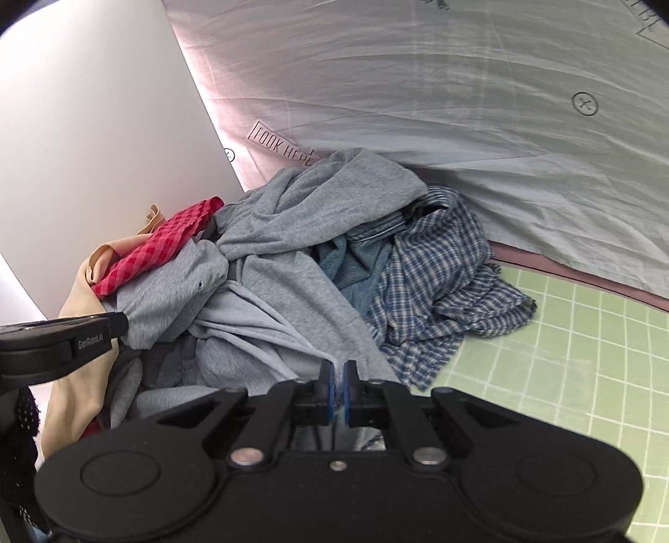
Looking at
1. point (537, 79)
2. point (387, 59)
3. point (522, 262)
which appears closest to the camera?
point (537, 79)

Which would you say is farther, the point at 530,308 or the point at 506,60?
the point at 530,308

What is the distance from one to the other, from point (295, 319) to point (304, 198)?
0.164 meters

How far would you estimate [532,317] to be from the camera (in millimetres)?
302

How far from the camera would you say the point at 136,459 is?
0.153 feet

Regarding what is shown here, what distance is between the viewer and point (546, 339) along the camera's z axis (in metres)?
0.278

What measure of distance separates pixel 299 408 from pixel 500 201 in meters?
0.365

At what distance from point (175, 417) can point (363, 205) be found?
0.277 m

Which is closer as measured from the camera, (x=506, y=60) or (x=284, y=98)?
(x=506, y=60)

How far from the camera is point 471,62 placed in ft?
0.796

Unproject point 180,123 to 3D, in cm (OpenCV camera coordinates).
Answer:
(-25.7, -26.5, 39.5)

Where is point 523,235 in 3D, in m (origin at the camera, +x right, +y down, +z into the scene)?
(0.235, -0.070, 0.348)

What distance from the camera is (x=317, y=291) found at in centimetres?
25.7

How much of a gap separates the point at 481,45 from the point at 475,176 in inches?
6.51

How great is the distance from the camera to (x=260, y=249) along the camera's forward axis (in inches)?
10.93

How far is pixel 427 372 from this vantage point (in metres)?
0.287

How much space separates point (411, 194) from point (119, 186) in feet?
1.290

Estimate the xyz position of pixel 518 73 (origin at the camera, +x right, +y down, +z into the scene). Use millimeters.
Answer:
(183, -224, 224)

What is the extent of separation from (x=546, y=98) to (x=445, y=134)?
138mm

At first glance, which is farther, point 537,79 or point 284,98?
point 284,98

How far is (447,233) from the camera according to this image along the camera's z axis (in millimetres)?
344

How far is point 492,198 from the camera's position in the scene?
35.1 cm

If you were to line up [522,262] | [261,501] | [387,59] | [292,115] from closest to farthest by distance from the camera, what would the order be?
[261,501], [387,59], [522,262], [292,115]
